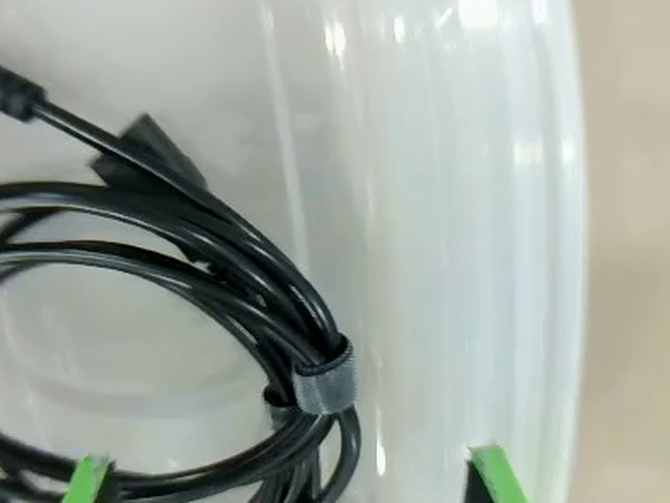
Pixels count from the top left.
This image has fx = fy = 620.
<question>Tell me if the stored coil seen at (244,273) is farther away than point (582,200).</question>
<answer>No.</answer>
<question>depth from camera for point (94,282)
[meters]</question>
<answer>Maybe 0.209 meters.</answer>
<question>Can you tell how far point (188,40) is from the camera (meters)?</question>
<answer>Estimated at 0.194 meters.</answer>
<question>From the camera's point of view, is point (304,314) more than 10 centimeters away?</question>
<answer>Yes.</answer>
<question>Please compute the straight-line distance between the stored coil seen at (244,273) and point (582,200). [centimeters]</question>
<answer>approx 14.5 centimeters</answer>
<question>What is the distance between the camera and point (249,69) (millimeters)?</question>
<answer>Close to 199 millimeters.</answer>
